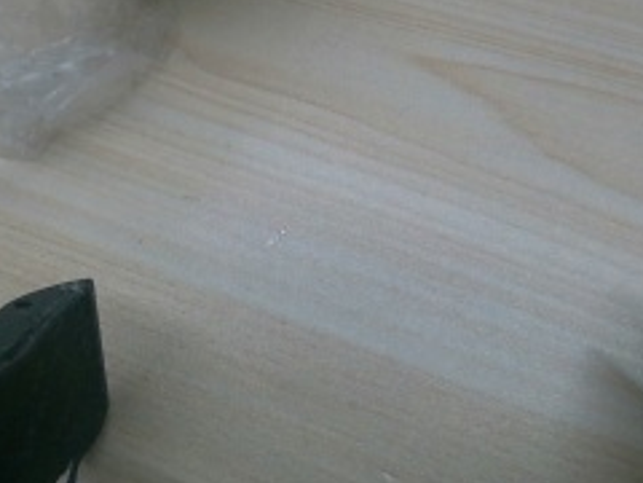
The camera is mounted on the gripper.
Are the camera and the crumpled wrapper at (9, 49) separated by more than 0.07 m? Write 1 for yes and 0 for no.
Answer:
1
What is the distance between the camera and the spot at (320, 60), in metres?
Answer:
0.135 m
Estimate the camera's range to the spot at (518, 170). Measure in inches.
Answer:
4.7 in
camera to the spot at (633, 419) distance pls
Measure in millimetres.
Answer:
95 mm
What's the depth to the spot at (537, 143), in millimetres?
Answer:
124 mm
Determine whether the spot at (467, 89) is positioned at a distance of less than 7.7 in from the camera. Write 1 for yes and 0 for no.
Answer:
1
